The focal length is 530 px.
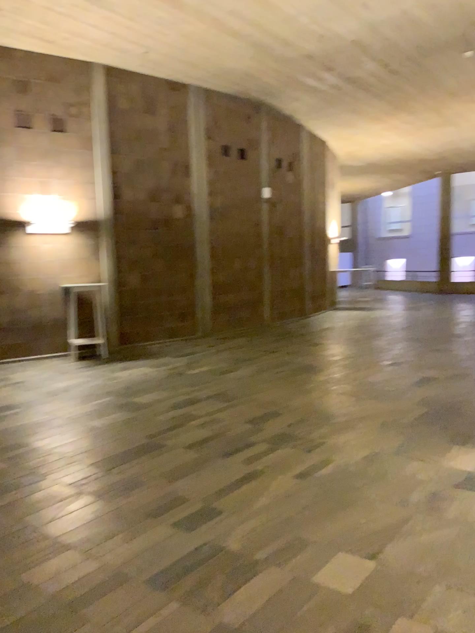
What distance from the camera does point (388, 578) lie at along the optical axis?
2336 mm

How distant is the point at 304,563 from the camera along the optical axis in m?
2.46

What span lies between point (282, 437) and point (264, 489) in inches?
36.8

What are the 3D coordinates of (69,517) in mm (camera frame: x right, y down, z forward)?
(-944, 1171, 2975)

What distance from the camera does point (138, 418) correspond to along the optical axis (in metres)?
4.79

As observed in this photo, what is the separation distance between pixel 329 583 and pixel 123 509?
1293mm

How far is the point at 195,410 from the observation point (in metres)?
4.97

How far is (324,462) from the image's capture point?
12.1 ft

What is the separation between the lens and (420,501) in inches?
120

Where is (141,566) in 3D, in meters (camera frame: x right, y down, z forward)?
(-0.45, 1.21, 2.48)

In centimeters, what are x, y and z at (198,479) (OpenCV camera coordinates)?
(-25, 111, 344)

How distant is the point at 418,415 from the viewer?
181 inches

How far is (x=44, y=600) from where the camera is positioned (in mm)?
2246

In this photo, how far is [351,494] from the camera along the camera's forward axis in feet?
10.4

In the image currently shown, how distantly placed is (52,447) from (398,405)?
3.05 metres
